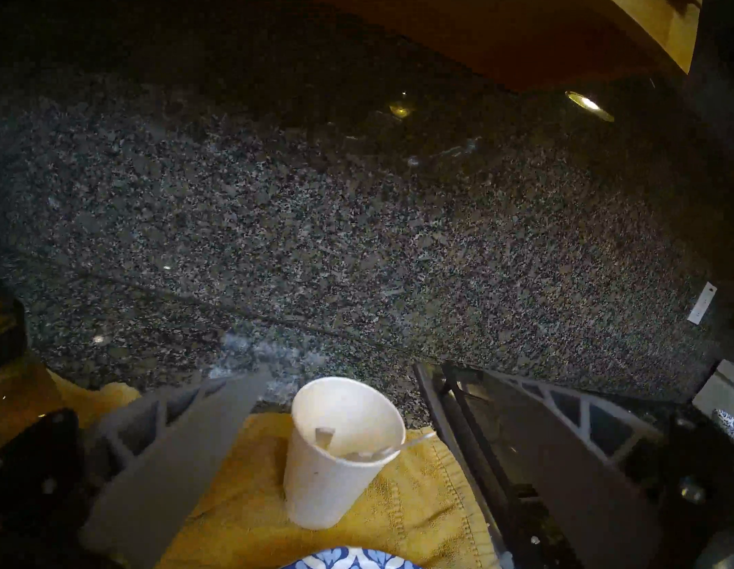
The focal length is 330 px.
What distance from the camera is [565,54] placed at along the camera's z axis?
289mm

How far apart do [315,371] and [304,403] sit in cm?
21.2

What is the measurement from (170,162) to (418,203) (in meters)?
0.356

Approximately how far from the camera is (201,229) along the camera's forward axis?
465 millimetres

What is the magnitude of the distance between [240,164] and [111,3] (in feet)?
0.929

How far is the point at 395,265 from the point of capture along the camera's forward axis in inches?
21.02

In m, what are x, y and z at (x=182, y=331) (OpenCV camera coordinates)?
(-0.251, 0.064, 0.437)

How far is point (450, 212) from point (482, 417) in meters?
0.306

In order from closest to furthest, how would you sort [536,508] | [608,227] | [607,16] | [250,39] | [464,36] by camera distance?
[607,16]
[536,508]
[464,36]
[250,39]
[608,227]

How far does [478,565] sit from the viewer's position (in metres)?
0.258

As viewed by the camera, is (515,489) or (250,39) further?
(250,39)

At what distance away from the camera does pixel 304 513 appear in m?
0.242

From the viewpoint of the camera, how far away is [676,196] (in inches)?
22.28

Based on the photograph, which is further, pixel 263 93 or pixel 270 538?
pixel 263 93

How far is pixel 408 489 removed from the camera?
1.046ft

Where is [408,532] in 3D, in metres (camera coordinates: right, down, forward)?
(0.037, 0.222, 0.273)

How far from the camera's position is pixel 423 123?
1.491ft
